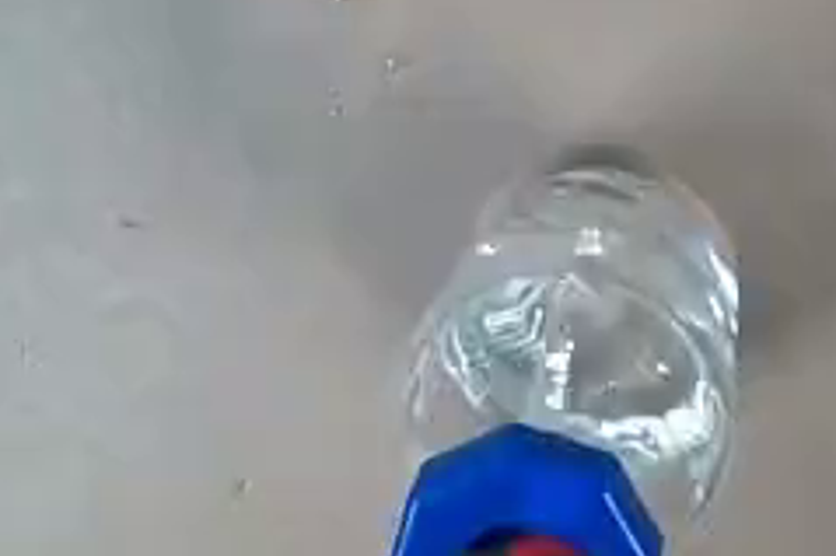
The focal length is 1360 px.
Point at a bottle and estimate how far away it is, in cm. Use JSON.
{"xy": [582, 319], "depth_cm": 20.9}
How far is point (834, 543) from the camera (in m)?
0.287
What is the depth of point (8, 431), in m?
0.302
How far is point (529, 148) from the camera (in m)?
0.272
